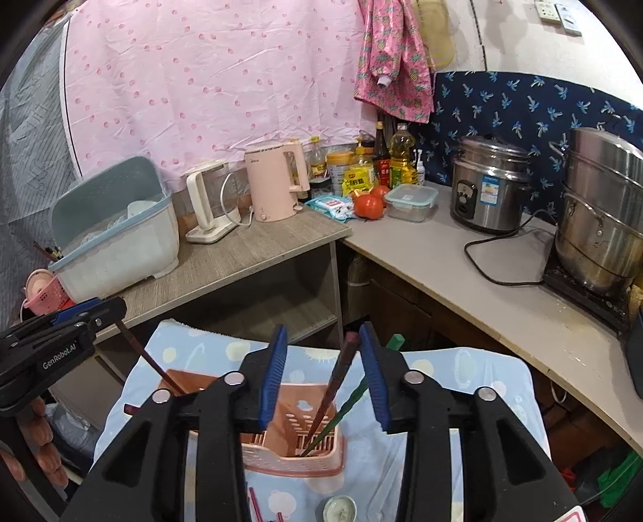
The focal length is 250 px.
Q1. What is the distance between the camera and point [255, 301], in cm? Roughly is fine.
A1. Estimated at 97 cm.

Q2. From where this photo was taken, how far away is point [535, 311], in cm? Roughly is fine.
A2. The camera is 35 cm from point [535, 311].

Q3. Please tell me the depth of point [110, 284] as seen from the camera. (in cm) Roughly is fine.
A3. Looks like 46 cm.

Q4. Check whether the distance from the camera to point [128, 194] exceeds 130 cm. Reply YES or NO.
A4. NO.

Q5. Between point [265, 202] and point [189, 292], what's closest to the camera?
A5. Point [189, 292] is nearer.

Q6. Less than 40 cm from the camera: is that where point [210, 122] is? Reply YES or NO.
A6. NO.

